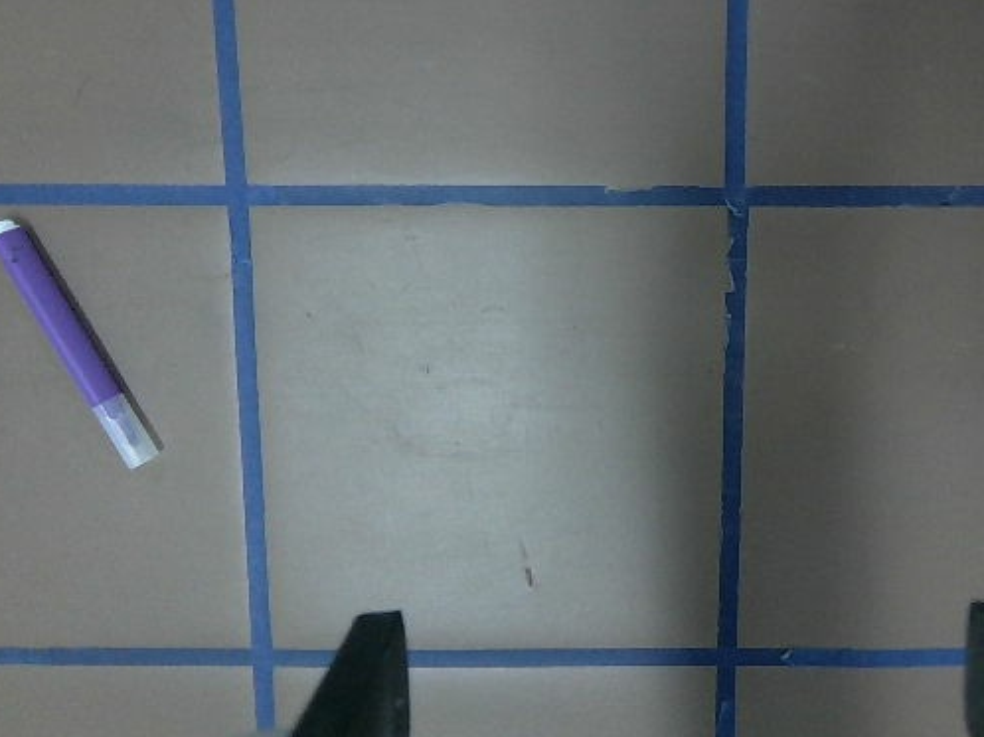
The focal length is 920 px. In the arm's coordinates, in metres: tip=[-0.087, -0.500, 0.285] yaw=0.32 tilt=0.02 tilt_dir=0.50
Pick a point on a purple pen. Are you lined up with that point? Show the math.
Purple pen: at (8, 240)
Going straight down, the gripper lands at: (630, 348)
Error right in the picture ≈ -0.294 m
Error up in the picture ≈ 0.061 m
Picture right, in the arm's axes = (cos(yaw), sin(yaw)) = (cos(0.32), sin(0.32)) = (0.949, 0.315)
Picture up, in the arm's axes = (-sin(yaw), cos(yaw)) = (-0.315, 0.949)
Move = error right * picture right + error up * picture up = -0.294 * (0.949, 0.315) + 0.061 * (-0.315, 0.949) = (-0.298, -0.035) m
Target = tip + move = (-0.087, -0.500) + (-0.298, -0.035) = (-0.385, -0.535) m
Length of the move = sqrt((-0.298)^2 + (-0.035)^2) = 0.300 m
Lined up (within 0.02 m)? 0.300 >= 0.02, so no
